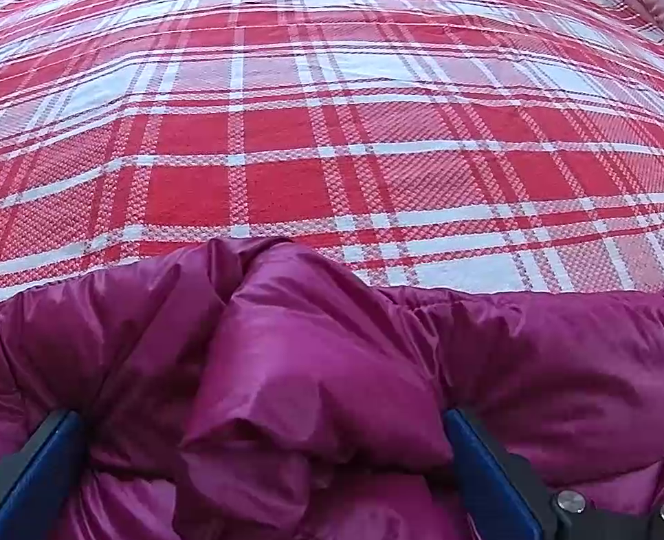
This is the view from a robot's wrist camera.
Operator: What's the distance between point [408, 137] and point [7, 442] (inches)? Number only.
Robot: 7.1
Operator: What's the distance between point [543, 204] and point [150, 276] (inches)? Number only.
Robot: 5.8
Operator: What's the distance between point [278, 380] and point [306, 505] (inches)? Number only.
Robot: 1.0
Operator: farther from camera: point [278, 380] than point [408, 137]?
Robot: No
